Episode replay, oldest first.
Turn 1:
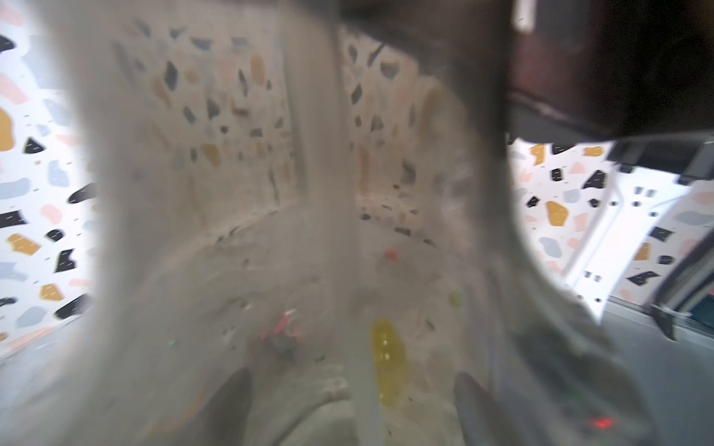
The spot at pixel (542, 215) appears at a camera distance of 62 cm.
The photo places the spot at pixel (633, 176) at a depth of 29 cm.
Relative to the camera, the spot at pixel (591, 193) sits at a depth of 55 cm.
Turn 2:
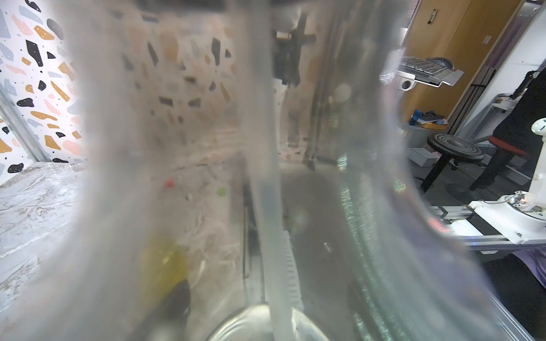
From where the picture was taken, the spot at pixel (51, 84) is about 57 cm away.
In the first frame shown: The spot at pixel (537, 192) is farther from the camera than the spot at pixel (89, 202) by 9 cm.
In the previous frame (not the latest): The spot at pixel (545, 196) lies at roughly 60 cm from the camera.
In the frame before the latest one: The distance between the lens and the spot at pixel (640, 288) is 57 cm.
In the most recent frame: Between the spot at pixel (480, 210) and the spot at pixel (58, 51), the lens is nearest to the spot at pixel (58, 51).
